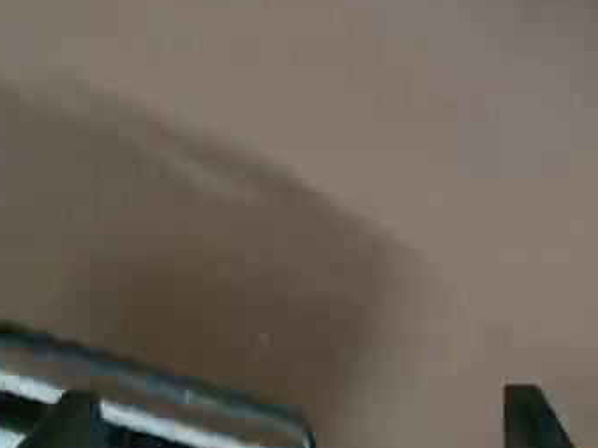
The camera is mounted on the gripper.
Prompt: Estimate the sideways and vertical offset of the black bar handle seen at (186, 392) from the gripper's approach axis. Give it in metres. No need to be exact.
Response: left 0.07, down 0.08

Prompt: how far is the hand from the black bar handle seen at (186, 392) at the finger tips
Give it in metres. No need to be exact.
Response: 0.19

